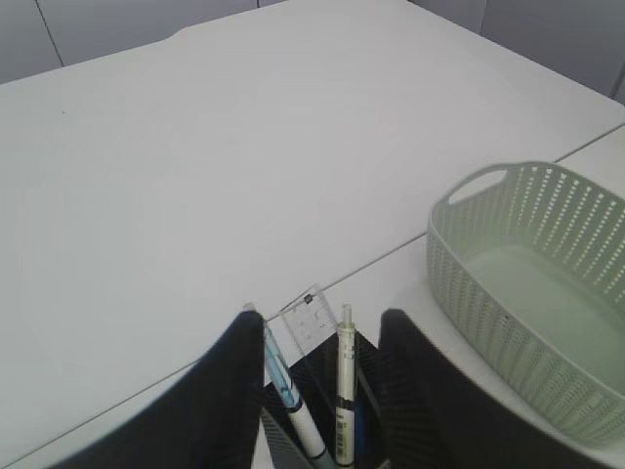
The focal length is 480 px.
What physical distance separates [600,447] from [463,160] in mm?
330

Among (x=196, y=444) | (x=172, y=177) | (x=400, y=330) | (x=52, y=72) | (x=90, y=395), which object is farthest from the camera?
(x=52, y=72)

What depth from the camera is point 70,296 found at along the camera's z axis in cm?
44.6

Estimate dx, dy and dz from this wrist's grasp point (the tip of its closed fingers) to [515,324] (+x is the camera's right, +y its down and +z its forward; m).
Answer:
(0.130, 0.038, 0.196)

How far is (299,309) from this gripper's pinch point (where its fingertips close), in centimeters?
15.5

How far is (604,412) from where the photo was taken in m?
0.292

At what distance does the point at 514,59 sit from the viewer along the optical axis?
74.9cm

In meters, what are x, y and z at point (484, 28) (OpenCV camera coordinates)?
(0.375, -0.414, 1.055)

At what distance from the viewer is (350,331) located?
280 mm

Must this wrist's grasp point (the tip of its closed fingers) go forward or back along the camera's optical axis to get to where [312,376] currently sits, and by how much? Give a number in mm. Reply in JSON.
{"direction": "forward", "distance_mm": 164}

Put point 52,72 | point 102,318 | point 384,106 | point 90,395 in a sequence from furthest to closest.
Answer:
point 52,72, point 384,106, point 102,318, point 90,395

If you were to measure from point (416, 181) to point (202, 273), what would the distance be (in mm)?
260

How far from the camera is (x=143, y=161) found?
0.586m

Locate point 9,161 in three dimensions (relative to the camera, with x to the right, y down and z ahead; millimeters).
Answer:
(-371, -70, 593)

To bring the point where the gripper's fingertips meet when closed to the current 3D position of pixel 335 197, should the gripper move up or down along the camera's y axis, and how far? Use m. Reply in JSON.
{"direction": "up", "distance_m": 0.055}

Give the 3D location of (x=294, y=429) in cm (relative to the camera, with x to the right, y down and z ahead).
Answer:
(-1.0, 11.0, 25.2)

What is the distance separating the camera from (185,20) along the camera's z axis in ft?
3.021

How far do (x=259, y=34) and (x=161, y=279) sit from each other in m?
0.531

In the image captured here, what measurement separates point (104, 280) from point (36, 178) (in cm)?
19.9

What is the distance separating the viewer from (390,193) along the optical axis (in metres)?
0.536

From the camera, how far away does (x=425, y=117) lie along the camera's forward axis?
0.642 meters

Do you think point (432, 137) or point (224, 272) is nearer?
point (224, 272)

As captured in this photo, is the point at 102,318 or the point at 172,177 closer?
the point at 102,318

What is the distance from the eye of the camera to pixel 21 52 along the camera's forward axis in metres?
0.816

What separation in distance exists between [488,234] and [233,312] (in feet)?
0.819

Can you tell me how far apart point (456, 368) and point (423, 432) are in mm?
15

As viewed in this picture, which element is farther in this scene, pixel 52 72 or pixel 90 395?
pixel 52 72
